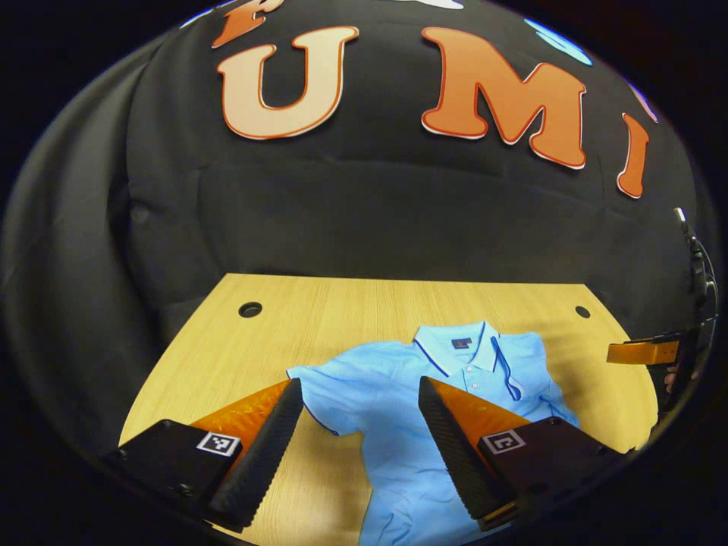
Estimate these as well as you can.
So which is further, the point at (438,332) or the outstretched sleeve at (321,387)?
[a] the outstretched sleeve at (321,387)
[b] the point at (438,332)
[b]
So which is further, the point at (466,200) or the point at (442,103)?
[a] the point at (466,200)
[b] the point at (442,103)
[a]
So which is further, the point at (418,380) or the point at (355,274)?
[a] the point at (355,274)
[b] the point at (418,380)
[a]
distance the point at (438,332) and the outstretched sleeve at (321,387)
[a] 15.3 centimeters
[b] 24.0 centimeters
[b]
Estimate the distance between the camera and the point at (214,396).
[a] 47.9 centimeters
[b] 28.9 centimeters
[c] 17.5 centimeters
[b]
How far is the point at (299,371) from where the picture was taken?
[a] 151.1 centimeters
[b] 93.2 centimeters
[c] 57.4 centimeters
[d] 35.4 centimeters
[d]
